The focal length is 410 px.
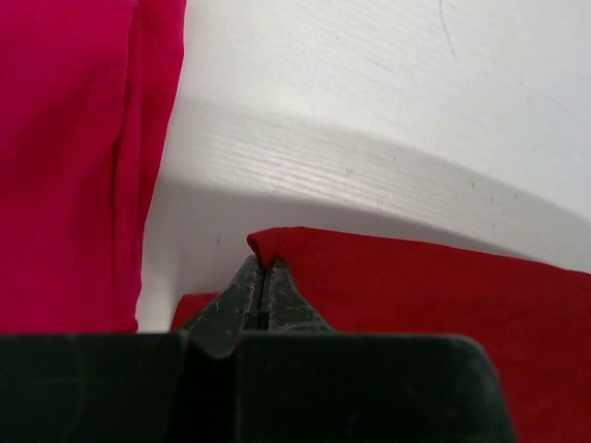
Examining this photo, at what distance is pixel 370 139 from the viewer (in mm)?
258

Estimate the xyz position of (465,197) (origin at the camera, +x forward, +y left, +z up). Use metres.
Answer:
(0.282, -0.117, 0.016)

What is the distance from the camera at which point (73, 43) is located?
178mm

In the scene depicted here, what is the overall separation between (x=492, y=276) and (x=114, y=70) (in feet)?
0.828

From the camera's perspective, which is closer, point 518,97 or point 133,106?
point 133,106

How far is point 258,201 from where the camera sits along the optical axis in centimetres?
24.7

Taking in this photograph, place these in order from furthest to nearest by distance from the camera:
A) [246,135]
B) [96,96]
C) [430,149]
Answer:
[430,149] → [246,135] → [96,96]

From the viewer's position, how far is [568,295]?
284 millimetres

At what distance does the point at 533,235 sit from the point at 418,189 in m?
0.102

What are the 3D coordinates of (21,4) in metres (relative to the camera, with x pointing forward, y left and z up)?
(0.174, 0.122, 0.096)

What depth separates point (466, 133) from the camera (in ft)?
0.899

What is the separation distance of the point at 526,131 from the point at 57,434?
322mm

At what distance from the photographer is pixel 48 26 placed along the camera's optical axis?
0.581 ft

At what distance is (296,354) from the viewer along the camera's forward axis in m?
0.033

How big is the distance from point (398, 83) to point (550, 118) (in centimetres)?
12.0

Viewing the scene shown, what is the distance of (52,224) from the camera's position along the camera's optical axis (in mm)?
189

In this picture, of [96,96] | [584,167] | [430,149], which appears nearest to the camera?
[96,96]

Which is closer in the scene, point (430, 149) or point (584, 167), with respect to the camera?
point (430, 149)

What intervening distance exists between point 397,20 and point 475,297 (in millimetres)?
182

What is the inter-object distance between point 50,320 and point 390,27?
9.88 inches

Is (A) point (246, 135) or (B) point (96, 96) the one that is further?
(A) point (246, 135)

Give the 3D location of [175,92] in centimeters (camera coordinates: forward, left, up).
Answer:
(21.9, 6.6, 7.1)

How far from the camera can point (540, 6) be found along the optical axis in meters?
0.273
